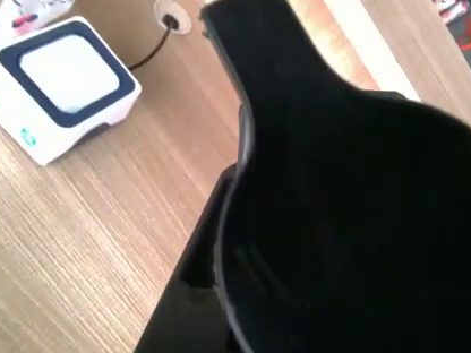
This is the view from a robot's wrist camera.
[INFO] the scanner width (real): 12.2 cm
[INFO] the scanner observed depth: 32.5 cm
